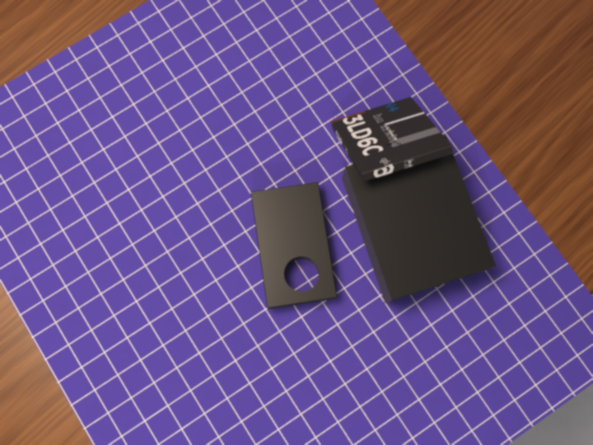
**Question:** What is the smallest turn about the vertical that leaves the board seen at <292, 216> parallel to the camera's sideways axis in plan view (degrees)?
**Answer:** 81 deg

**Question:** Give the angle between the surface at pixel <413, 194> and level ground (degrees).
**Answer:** 0 deg

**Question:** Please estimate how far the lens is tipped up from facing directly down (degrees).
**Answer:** 11 deg

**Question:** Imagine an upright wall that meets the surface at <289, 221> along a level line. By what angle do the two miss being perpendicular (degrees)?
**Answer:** 0 deg

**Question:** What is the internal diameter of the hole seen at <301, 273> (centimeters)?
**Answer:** 2.5 cm

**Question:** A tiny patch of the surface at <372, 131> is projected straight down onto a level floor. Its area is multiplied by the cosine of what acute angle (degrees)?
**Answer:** 39 deg

